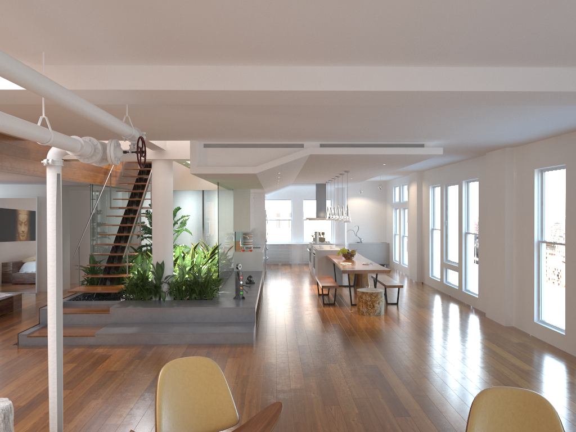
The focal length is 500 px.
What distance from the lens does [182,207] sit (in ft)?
39.9

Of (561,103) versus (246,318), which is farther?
(246,318)

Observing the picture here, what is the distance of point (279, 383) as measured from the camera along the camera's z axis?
16.7 ft

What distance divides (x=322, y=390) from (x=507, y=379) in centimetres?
196

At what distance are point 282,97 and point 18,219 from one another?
30.1 ft

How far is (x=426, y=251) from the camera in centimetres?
1195

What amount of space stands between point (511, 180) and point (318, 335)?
147 inches

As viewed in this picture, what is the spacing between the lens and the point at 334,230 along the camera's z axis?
1670 centimetres

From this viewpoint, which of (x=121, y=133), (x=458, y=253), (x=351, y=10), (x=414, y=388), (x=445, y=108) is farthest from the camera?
(x=458, y=253)

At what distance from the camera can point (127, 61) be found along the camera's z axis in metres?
3.43

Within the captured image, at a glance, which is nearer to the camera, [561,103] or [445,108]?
[561,103]

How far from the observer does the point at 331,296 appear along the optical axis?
10.2 m

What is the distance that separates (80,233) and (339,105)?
9.64 metres

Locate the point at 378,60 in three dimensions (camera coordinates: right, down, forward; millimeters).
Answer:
(621, -1071, 3434)

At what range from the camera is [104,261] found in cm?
996

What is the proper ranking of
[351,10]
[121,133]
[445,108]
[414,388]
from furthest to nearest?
1. [414,388]
2. [445,108]
3. [121,133]
4. [351,10]

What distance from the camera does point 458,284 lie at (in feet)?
32.3

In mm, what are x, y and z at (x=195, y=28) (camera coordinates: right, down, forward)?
(-525, -1061, 2830)

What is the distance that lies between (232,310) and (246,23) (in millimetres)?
5112

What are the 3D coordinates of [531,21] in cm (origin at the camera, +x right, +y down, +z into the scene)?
(134, -107, 273)

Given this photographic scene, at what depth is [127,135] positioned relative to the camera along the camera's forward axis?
4.07 meters

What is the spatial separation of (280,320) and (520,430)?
5435mm

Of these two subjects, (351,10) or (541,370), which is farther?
(541,370)
